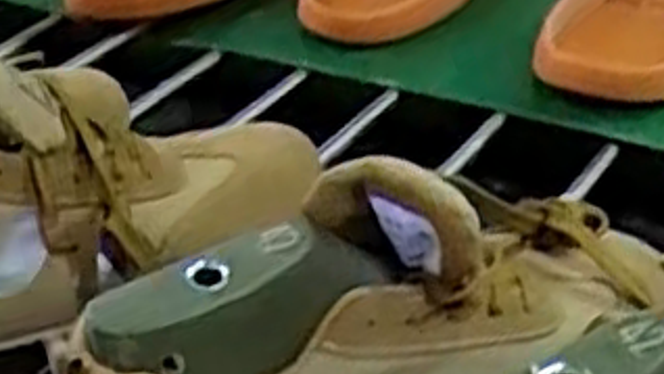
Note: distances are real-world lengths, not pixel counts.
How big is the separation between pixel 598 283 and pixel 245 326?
16.8 cm

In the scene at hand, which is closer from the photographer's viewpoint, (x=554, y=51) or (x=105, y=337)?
(x=105, y=337)

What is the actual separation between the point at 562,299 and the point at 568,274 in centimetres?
1.4

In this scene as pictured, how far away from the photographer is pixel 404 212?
1.612 ft

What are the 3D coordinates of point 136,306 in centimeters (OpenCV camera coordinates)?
(-7.3, 4.5, 48.0)

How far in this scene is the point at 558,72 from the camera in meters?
0.815

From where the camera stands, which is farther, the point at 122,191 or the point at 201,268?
the point at 122,191

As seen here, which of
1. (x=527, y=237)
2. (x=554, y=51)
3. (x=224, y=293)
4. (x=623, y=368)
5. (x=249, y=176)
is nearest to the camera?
(x=623, y=368)

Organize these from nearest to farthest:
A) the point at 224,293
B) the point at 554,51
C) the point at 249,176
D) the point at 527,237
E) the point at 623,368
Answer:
the point at 623,368 → the point at 224,293 → the point at 527,237 → the point at 249,176 → the point at 554,51

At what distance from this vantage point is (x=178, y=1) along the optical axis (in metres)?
0.956

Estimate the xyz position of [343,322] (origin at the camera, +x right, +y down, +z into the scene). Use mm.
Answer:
(4, 51, 491)

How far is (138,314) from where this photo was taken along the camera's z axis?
476mm

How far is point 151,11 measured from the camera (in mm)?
946

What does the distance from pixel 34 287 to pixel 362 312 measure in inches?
7.33

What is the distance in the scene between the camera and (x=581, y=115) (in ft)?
2.749

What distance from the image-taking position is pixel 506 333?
53.9cm

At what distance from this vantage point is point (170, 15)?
95.4 centimetres

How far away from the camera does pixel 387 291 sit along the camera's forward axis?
1.647 ft

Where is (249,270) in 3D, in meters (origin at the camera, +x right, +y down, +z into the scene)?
(-0.031, 0.032, 0.491)

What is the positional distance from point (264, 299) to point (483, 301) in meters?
0.092

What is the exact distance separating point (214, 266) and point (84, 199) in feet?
0.485

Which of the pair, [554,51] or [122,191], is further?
[554,51]

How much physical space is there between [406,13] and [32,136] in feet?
1.240
